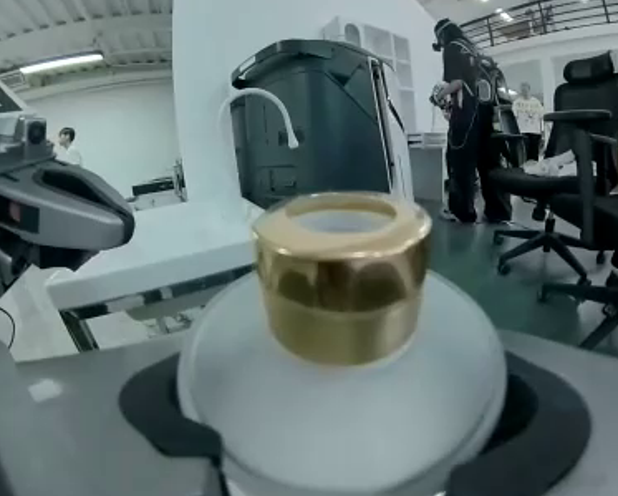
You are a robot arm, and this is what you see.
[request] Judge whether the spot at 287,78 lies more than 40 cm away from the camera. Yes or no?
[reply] yes
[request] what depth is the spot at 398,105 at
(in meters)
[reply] About 0.942 m.
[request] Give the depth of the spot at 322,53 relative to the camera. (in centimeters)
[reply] 64.0 cm.
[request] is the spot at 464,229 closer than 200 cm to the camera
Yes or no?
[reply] yes
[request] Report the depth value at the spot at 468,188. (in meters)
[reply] Its depth is about 1.556 m.
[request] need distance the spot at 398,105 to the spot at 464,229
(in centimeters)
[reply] 107.2 cm
